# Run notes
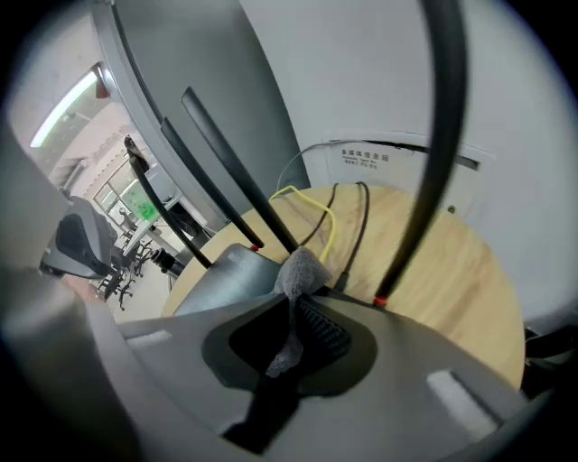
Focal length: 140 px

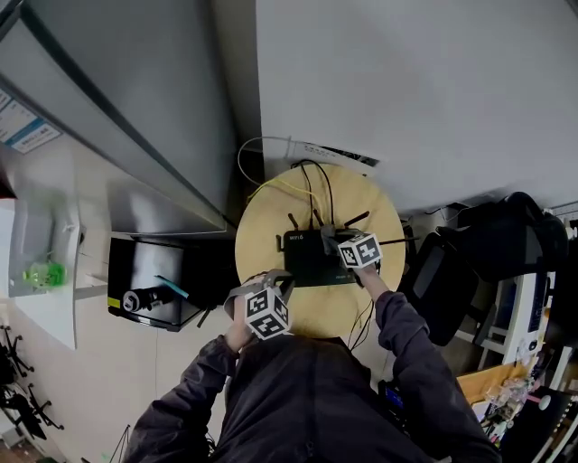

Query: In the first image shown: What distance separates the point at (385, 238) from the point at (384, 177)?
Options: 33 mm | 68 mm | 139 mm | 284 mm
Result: 139 mm
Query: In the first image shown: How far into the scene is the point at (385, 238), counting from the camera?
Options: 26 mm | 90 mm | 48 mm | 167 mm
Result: 167 mm
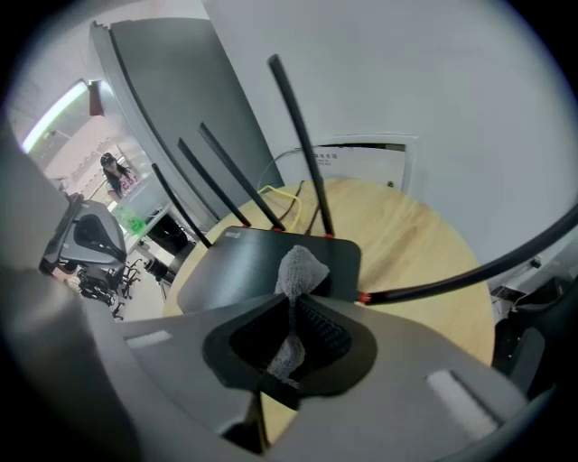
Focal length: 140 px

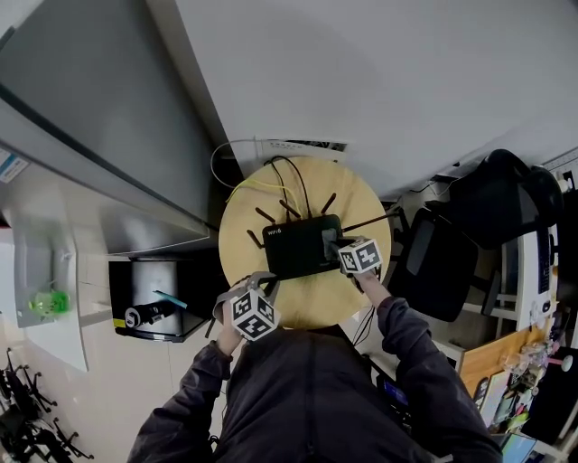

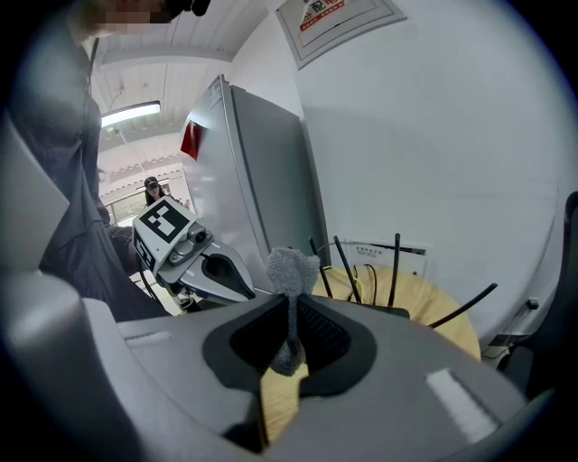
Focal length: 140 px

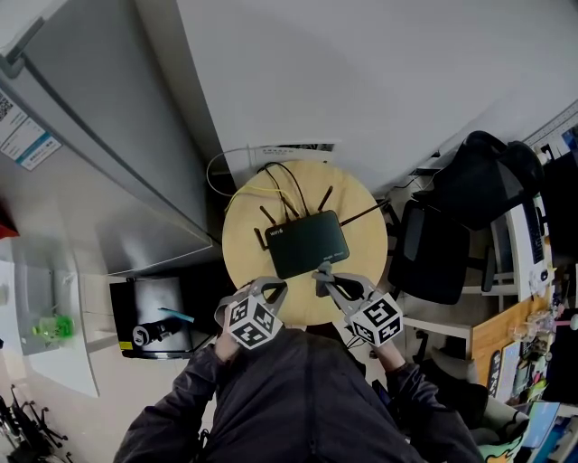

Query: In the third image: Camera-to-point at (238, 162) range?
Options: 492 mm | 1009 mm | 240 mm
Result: 492 mm
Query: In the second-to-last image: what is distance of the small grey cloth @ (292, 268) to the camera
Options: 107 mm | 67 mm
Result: 107 mm
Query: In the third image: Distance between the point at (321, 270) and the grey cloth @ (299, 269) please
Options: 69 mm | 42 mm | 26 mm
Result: 26 mm
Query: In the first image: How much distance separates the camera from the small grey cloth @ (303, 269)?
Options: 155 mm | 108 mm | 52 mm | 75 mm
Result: 108 mm
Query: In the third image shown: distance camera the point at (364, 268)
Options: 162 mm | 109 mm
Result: 162 mm
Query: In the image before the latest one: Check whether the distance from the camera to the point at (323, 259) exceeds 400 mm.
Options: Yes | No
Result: Yes
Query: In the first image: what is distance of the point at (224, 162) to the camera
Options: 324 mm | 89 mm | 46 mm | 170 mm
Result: 89 mm
